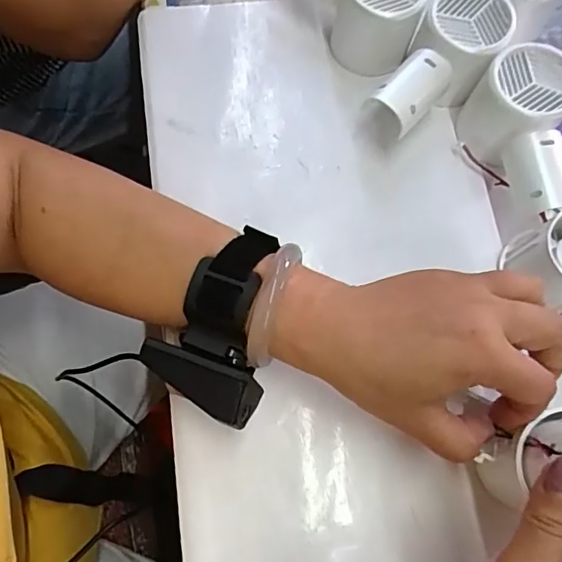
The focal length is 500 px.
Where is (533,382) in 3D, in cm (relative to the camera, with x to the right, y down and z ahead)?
(11.6, 4.8, 23.9)

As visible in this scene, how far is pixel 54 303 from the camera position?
0.485 metres

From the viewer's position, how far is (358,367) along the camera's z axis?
24.3cm

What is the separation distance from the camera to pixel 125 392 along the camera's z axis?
0.487 m

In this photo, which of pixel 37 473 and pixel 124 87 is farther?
pixel 124 87

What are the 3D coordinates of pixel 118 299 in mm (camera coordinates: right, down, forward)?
(-95, 11, 286)

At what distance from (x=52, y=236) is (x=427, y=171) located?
9.93 inches

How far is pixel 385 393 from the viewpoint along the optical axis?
0.245 metres

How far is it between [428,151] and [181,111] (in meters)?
0.180

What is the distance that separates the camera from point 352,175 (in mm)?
366

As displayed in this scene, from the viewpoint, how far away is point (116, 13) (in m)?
0.381

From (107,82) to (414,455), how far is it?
54.7cm

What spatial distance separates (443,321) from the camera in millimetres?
238

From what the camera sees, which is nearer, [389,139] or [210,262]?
[210,262]

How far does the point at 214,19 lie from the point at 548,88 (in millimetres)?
242

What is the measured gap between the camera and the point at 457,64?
34.9cm

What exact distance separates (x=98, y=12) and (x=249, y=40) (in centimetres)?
11.2

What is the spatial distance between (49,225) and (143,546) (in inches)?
15.20

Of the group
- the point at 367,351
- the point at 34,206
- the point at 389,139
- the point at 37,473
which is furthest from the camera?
the point at 389,139

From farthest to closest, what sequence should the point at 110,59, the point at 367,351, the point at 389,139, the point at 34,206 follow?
1. the point at 110,59
2. the point at 389,139
3. the point at 34,206
4. the point at 367,351

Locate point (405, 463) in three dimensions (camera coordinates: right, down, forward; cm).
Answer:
(7.4, 10.9, 30.1)

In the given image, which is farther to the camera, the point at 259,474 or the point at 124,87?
the point at 124,87

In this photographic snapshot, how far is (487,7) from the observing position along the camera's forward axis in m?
0.353
